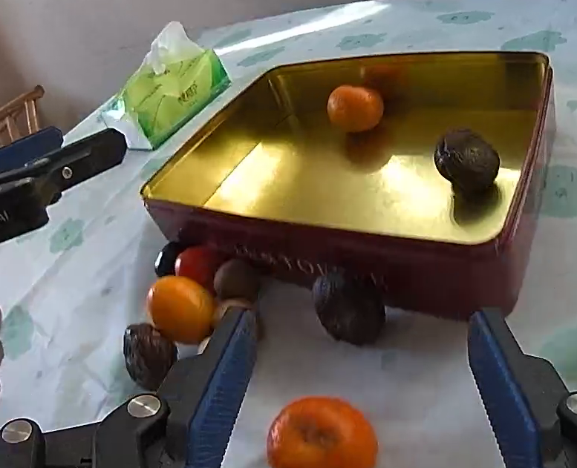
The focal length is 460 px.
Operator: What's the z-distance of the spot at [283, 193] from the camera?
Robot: 32.3 cm
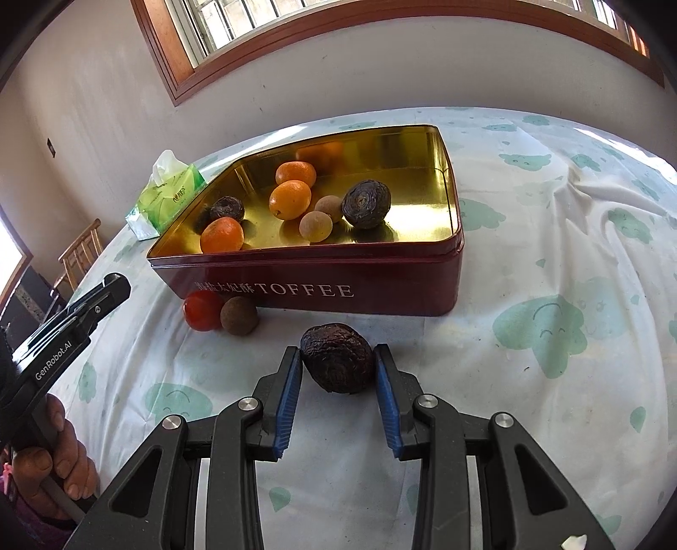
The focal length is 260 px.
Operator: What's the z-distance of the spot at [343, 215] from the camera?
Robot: 20.6 cm
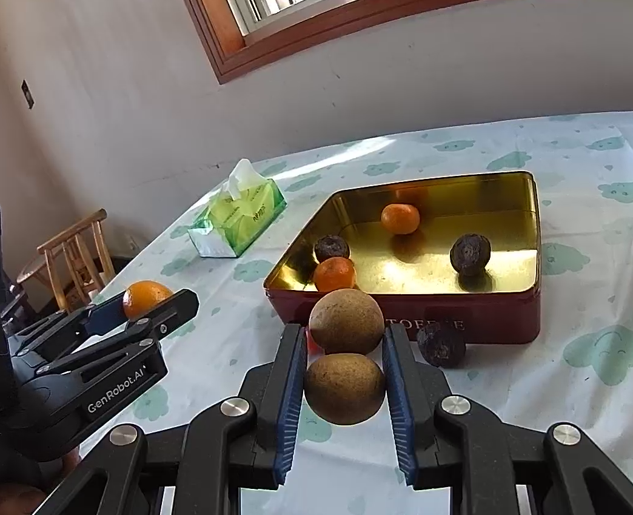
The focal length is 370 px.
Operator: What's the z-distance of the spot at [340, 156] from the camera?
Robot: 69.6 cm
